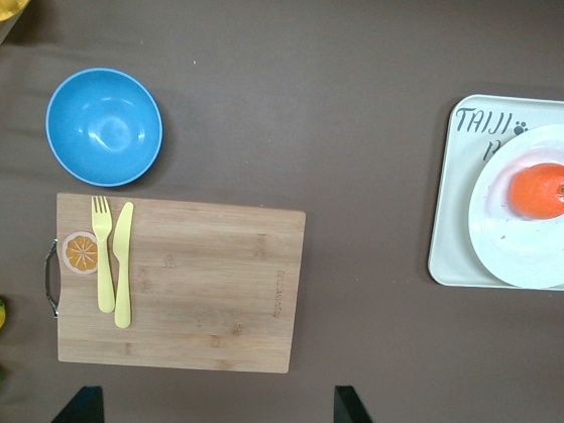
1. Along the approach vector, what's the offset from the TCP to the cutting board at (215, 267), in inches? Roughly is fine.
Approximately 15 in
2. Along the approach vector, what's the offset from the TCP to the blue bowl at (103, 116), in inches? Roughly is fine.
Approximately 14 in
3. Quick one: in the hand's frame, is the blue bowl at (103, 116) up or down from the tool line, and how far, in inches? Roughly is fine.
Up by 8 in
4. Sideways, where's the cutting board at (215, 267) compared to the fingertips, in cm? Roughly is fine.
Left by 3 cm
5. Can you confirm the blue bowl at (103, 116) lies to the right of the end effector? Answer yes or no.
No
